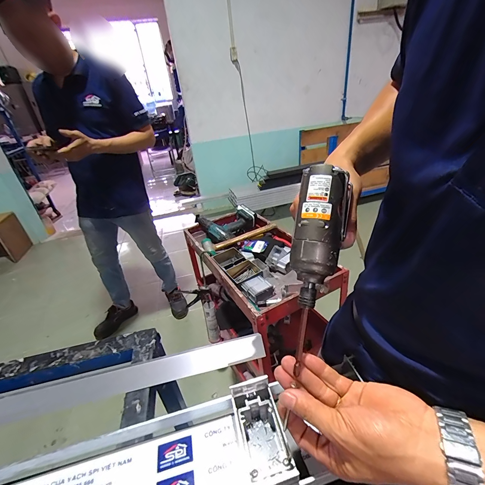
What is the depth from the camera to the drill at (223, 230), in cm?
122.1
